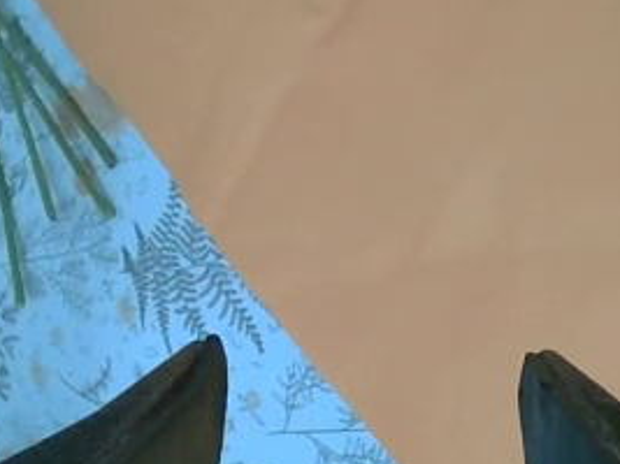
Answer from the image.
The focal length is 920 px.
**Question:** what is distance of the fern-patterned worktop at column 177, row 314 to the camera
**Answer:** ~49.3 cm

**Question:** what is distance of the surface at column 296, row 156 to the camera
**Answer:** ~41.7 cm

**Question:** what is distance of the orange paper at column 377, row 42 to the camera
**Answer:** ~37.7 cm

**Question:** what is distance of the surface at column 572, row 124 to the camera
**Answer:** ~32.0 cm

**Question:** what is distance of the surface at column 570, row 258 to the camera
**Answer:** ~32.6 cm

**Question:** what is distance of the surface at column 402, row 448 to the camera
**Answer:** ~39.2 cm

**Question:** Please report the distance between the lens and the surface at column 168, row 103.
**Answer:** ~47.6 cm

